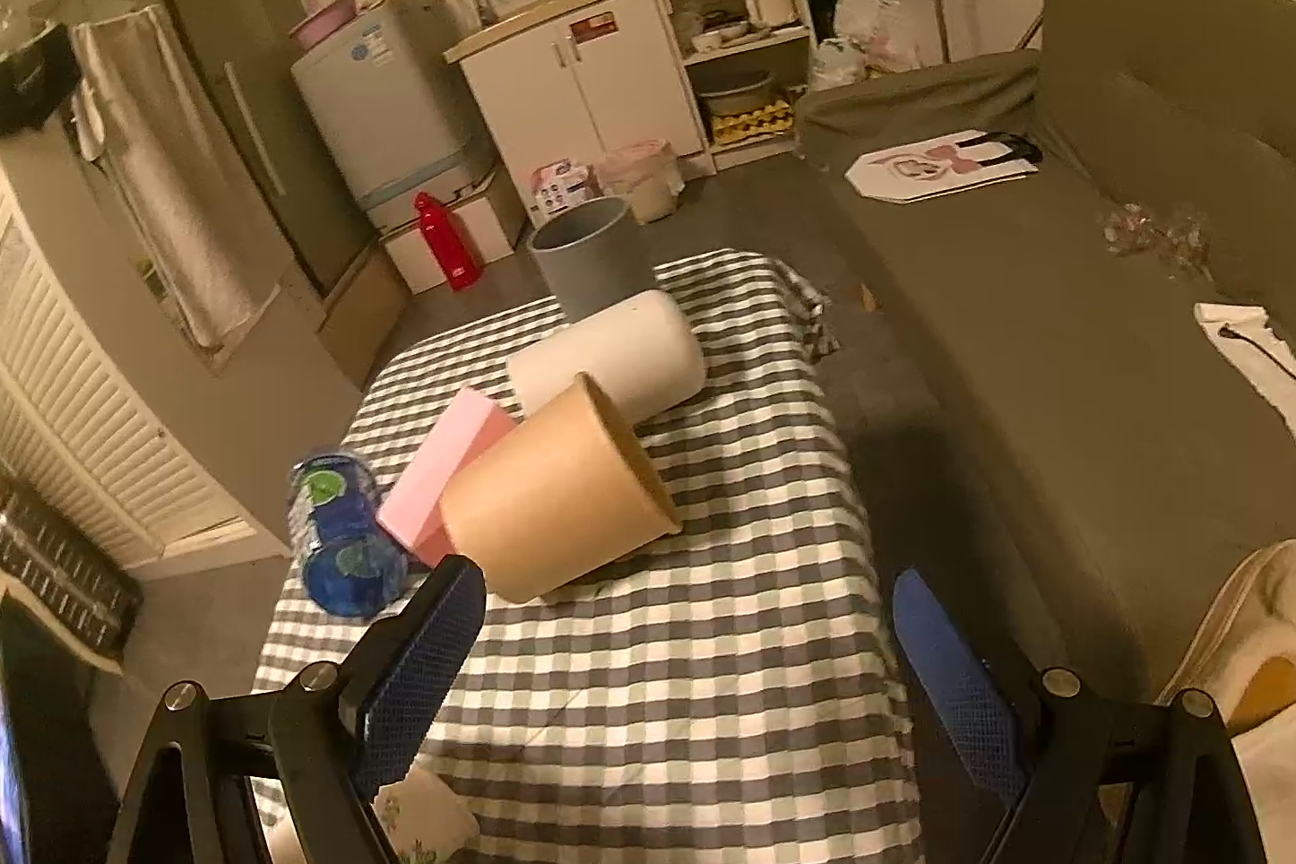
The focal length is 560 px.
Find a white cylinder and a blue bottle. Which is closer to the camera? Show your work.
White cylinder: pixel (639, 352), depth ≈ 29.4 cm
Blue bottle: pixel (350, 562), depth ≈ 25.8 cm
Depths: 25.8 < 29.4
Answer: blue bottle
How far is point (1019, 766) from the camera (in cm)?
5.6
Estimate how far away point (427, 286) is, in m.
1.923
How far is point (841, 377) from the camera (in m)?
1.020
